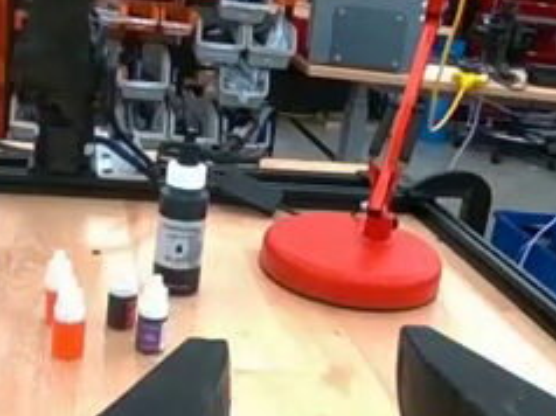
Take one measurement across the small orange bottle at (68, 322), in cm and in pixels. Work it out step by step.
Real size ≈ 4.5 cm
Endpoints: (68, 281), (68, 358)
Size in the image = 358 − 281 = 77 px
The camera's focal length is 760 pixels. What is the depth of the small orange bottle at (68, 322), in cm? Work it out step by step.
Distance from the camera = focal length × real size / size in the image = 760 × 4.5 / 77 = 44.4 cm
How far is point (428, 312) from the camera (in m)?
0.571
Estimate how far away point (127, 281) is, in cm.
48.8
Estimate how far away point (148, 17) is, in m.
2.419
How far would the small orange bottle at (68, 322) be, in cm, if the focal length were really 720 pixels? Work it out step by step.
Distance from the camera = focal length × real size / size in the image = 720 × 4.5 / 77 = 42.1 cm
